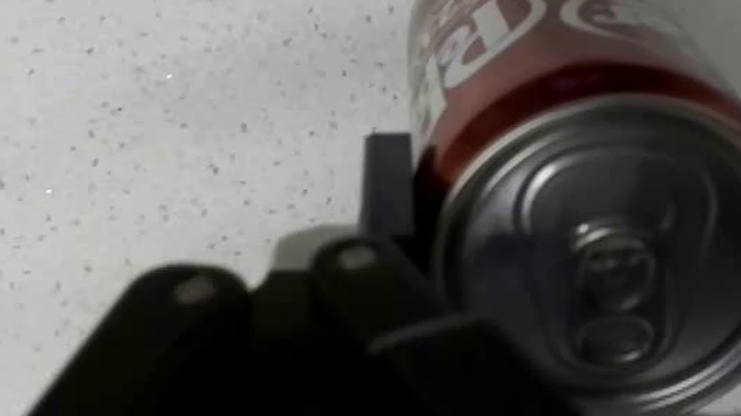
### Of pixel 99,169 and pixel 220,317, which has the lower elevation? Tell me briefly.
It's pixel 99,169.

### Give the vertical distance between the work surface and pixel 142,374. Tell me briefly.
Its height is 0.268 meters.

